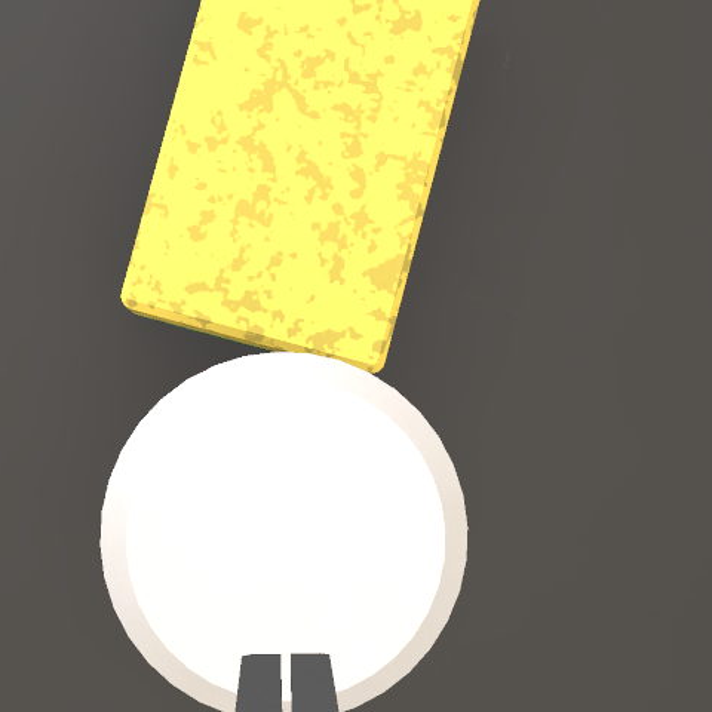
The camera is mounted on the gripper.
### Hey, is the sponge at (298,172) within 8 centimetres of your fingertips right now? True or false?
false

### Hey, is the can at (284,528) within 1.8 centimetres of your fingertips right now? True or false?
false

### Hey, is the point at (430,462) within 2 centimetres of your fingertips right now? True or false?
false

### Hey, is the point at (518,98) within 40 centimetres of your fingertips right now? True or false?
true

